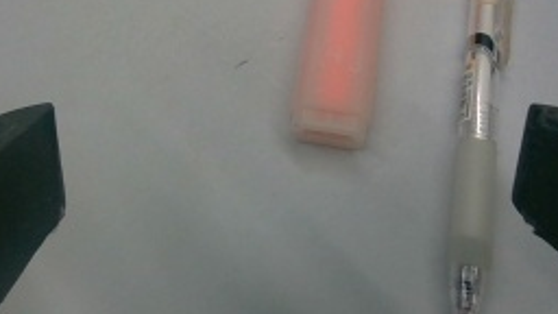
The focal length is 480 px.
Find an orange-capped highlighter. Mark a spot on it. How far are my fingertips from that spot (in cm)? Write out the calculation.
Where the fingertips would meet: at (282, 118), depth ~ 11.2 cm
Orange-capped highlighter: at (334, 94), depth ~ 15.0 cm
Ahead = object depth - fingertip depth = 15.0 - 11.2 = 3.8 cm
Right of the fingertips ~ 1.9 cm
Down from the fingertips ~ -0.5 cm
Straight-line distance = sqrt(ahead**2 + right**2 + down**2) = sqrt(3.8**2 + 1.9**2 + (-0.5)**2) = 4.3 cm
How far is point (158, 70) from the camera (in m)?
0.177
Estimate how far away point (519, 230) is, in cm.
13.7
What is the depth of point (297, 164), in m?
0.154
